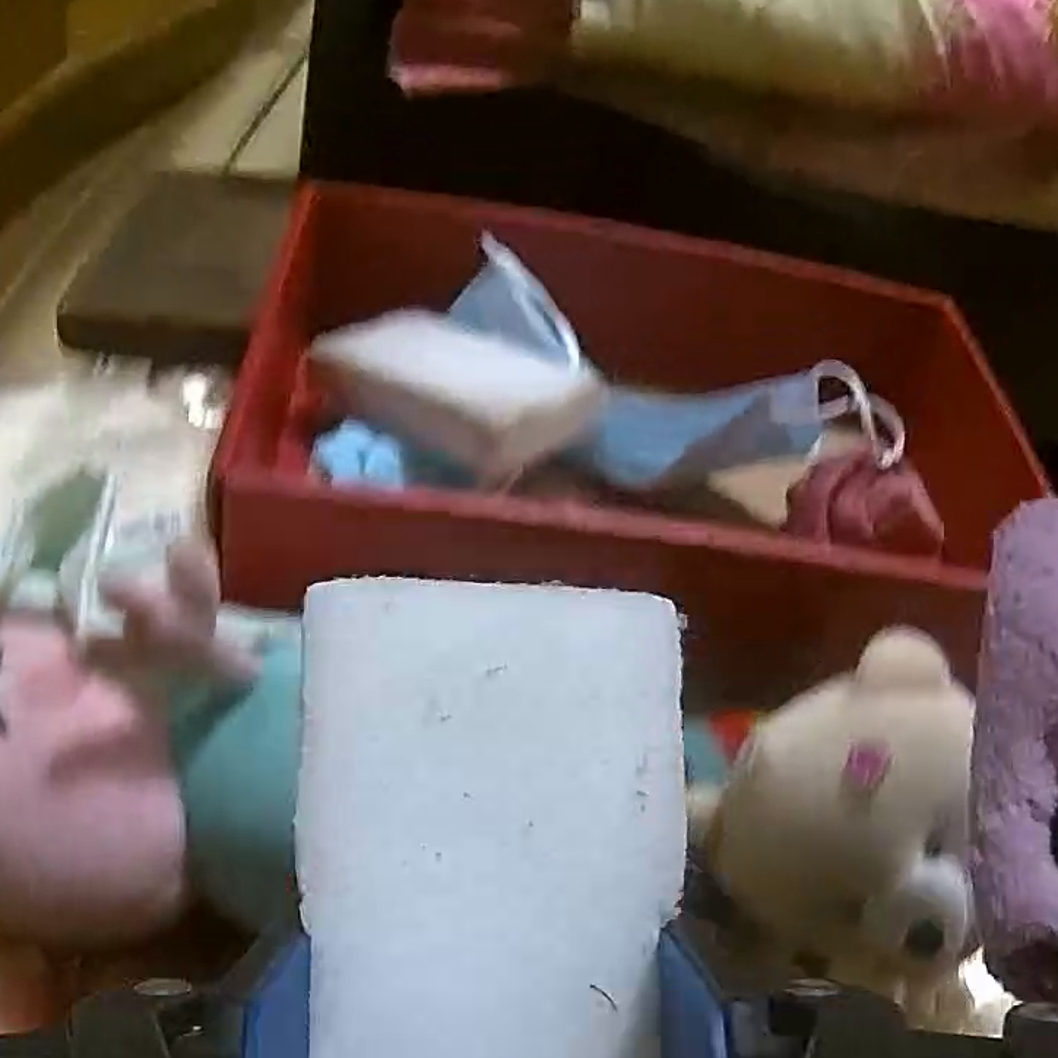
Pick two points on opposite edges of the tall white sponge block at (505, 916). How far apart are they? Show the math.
Actual span ≈ 4.7 cm
Endpoints: (302, 907), (663, 924)
Span in the image = √((663 - 302)² + (924 - 907)²) = 361 px
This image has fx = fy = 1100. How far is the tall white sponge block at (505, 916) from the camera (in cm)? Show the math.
Depth = focal length · actual span / span in the image = 1100 · 4.7 / 361 = 14.3 cm
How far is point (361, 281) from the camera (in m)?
0.429
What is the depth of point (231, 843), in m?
0.237
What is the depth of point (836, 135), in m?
0.504
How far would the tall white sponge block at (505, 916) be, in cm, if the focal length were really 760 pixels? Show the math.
Depth = focal length · actual span / span in the image = 760 · 4.7 / 361 = 9.9 cm
